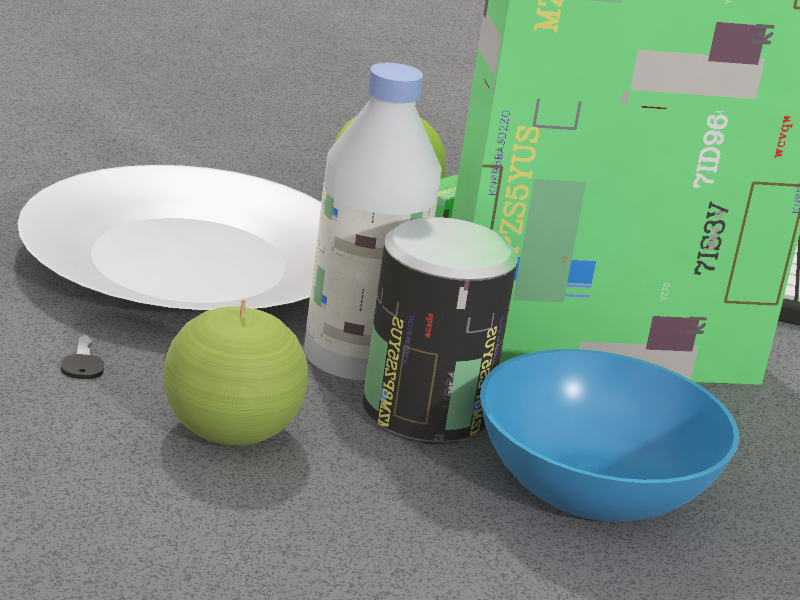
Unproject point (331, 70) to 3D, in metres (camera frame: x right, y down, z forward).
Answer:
(-0.059, -0.198, 1.548)

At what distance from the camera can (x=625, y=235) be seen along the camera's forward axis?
1058 millimetres

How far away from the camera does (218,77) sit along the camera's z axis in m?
1.495

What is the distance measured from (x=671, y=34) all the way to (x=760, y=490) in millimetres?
261

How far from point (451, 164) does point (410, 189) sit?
38.2cm

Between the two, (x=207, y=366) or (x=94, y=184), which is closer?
(x=207, y=366)

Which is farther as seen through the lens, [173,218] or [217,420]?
[173,218]

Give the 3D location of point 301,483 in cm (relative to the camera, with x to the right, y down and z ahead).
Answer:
(-5.2, 9.7, 95.1)

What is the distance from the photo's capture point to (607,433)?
40.15 inches

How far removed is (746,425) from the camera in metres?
1.073

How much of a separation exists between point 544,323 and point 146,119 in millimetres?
449

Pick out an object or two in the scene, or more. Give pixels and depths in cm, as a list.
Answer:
- bottle (361,213): 101.4 cm
- bowl (606,432): 102.0 cm

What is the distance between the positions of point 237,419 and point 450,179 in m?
0.291

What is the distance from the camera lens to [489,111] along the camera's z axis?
1.013 meters

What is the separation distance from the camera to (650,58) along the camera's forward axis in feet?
3.309

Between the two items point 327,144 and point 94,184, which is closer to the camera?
point 94,184

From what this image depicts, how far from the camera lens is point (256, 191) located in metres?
1.245

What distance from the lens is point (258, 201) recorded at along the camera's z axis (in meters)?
1.239
